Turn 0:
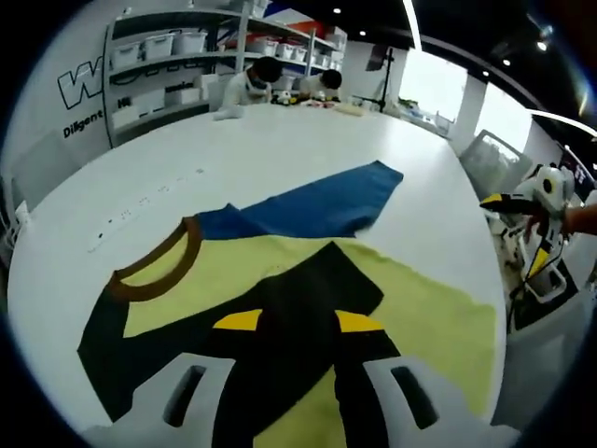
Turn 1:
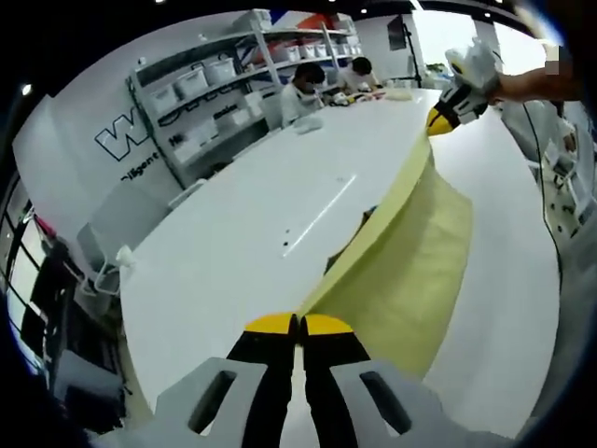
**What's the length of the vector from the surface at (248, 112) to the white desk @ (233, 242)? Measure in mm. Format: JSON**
{"answer_mm": 2091}

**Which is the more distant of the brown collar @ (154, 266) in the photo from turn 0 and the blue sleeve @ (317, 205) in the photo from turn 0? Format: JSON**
{"answer": "blue sleeve"}

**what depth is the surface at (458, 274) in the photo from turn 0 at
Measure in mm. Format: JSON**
{"answer_mm": 213}

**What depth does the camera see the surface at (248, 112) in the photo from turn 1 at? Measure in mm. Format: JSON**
{"answer_mm": 1982}

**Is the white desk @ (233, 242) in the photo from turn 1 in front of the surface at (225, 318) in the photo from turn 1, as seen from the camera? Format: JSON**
{"answer": false}

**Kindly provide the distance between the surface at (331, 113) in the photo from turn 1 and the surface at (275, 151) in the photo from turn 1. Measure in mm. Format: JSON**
{"answer_mm": 510}

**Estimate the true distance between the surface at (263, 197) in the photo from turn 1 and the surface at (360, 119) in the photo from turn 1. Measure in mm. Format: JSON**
{"answer_mm": 634}

